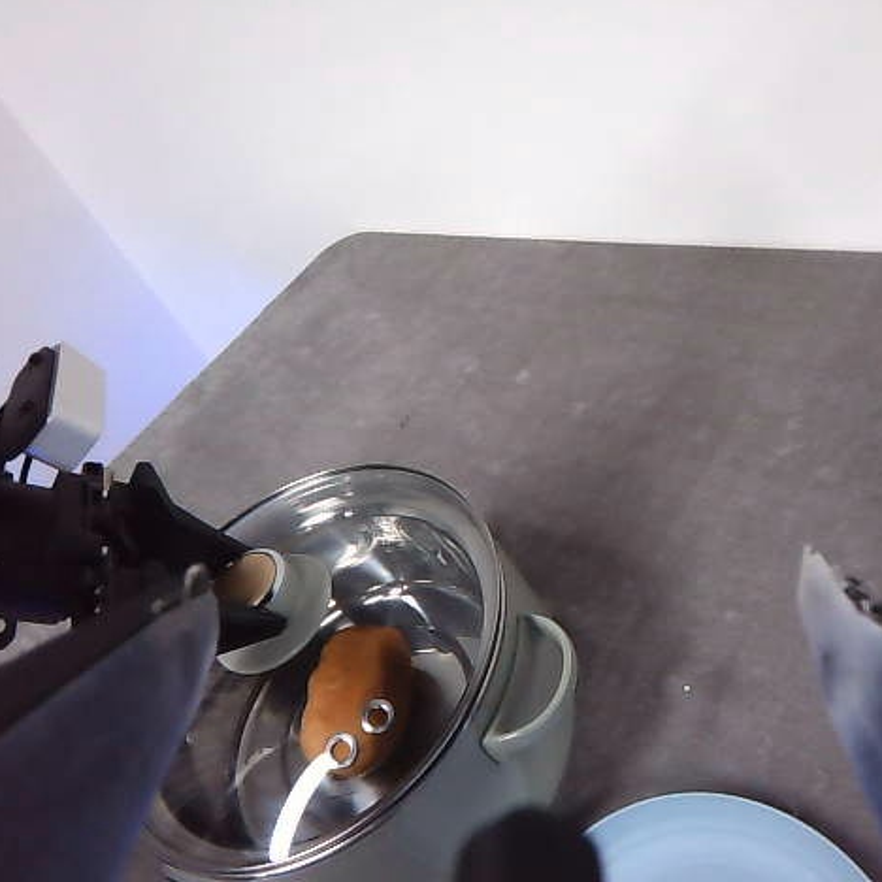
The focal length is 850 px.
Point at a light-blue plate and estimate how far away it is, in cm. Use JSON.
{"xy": [700, 835], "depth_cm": 44.6}
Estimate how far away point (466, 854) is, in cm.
42.9
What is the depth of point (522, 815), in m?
0.45
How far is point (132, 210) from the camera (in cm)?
137.4
